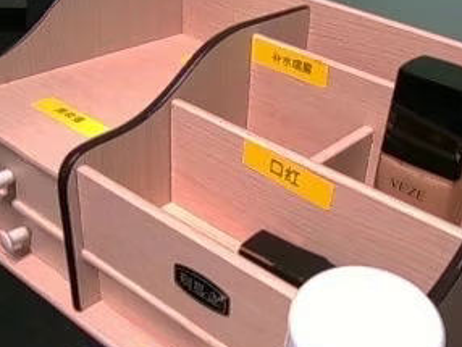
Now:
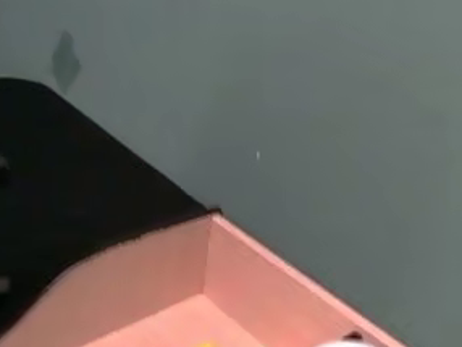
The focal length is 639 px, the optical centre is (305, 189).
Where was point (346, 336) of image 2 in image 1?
[297, 8]
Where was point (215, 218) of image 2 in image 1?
out of view
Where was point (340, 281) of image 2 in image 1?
hidden
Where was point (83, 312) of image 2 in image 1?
[89, 24]
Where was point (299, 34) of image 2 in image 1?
out of view
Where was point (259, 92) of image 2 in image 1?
out of view
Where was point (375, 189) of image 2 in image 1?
out of view
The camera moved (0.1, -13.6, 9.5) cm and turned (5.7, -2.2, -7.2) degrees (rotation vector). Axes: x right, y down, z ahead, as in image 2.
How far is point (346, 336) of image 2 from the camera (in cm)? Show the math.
Match in image 1: (297, 8)
Lens distortion: small
With the camera's turn undone = (297, 8) rotated by (-5.7, 2.2, 7.2) degrees = (340, 77)
Shift in y = 77 - 336 = -259 px
Pixels from centre = 77 - 189 = -112 px
Depth = (focal length · move down - pixels from centre · move ahead) / shift = (639 · (-13.6) - (-112) · 9.5) / (-259) = (-8690.4 - (-1064)) / (-259) = -7626.4 / (-259) = 29.4 cm
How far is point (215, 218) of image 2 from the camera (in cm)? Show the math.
Match in image 1: out of view, so can't triangulate
Depth by eye ≈ 34.5 cm
